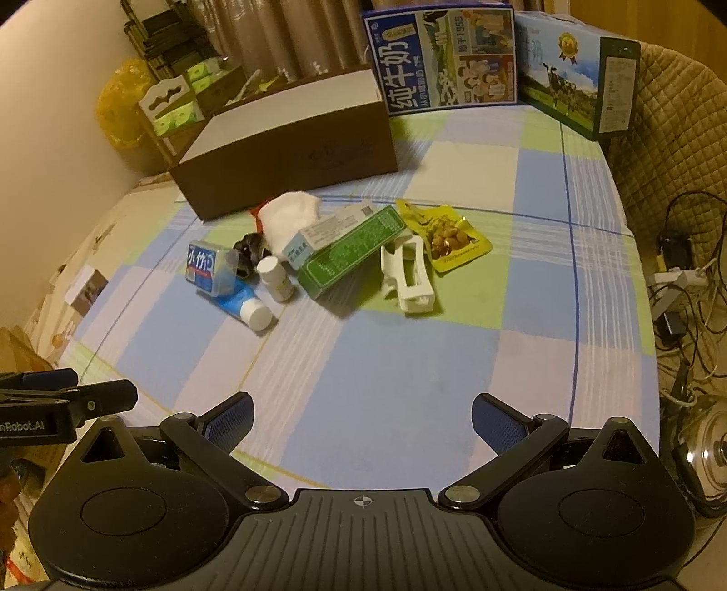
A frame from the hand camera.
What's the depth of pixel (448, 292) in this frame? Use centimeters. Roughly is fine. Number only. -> 33
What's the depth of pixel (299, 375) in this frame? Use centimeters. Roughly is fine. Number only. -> 31
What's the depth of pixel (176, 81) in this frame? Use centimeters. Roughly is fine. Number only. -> 127
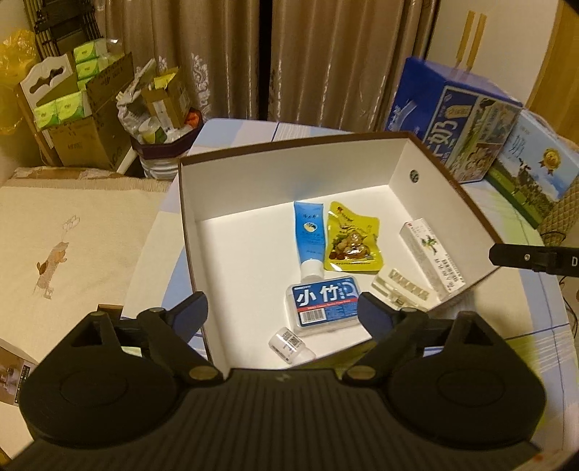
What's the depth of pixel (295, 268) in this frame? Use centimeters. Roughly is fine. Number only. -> 35
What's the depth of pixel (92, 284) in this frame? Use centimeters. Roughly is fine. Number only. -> 58
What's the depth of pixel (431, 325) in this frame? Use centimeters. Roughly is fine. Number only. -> 8
